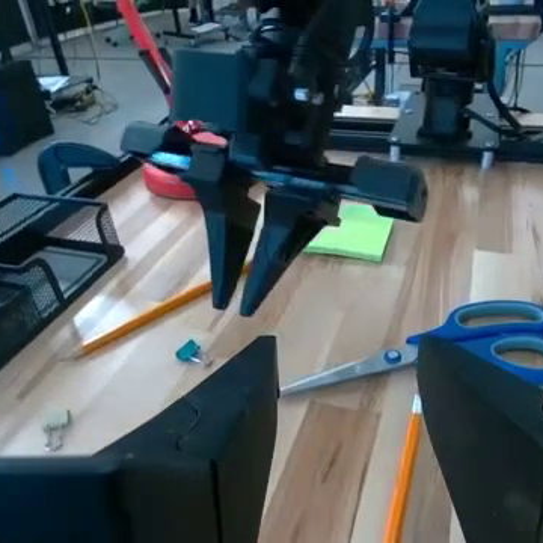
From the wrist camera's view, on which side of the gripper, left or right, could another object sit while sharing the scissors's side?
right

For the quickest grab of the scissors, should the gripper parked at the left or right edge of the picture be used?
right

